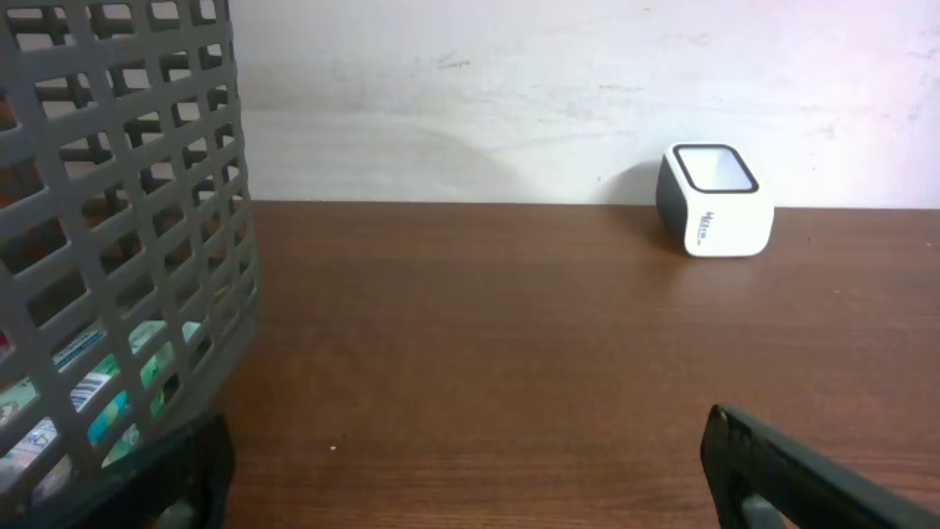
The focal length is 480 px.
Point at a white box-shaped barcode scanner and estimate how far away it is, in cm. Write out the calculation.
Position in the image: (713, 199)
Edge pixels: (657, 199), (771, 199)
Apparent size = 771 − 657 = 114 px
Actual size ≈ 12.1 cm
Depth = focal length × actual size ÷ apparent size = 480 × 12.1 ÷ 114 = 50.9 cm
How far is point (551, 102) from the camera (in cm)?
56.4
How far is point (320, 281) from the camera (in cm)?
45.8
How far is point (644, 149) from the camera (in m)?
0.589
